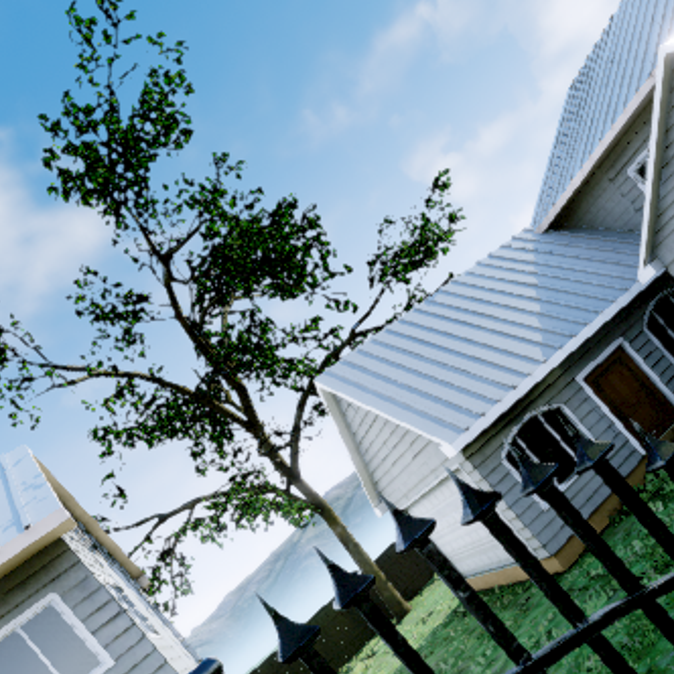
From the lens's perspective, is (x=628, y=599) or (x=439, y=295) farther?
(x=439, y=295)

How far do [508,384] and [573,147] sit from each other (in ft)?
27.0

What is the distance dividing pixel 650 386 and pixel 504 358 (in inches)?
138

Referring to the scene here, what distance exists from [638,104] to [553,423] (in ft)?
23.1

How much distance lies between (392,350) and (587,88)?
9.77 m

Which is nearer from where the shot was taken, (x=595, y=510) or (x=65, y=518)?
(x=65, y=518)

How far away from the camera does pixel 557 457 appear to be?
12477 millimetres

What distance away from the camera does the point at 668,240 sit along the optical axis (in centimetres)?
1182

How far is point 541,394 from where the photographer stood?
12982 mm

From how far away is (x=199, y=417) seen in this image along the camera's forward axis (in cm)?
2463

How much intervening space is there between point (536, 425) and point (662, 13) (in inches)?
363

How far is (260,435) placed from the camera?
70.3 ft

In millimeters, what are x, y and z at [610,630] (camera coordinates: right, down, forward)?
(3675, 3953, 7816)

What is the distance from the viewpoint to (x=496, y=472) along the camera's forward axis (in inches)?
477

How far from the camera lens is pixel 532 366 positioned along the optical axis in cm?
1280

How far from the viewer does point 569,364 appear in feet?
43.9

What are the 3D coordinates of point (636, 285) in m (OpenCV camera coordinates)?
(6.81, -1.18, 13.99)

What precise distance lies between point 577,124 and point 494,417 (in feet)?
32.8

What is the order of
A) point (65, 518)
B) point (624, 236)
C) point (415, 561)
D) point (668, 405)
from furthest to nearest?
point (415, 561), point (624, 236), point (668, 405), point (65, 518)

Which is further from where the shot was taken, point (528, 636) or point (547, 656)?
point (528, 636)

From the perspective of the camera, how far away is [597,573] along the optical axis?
33.1ft

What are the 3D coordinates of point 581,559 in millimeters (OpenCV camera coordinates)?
(4739, 4296, 11496)

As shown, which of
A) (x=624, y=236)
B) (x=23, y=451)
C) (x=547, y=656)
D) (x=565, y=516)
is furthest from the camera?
(x=624, y=236)
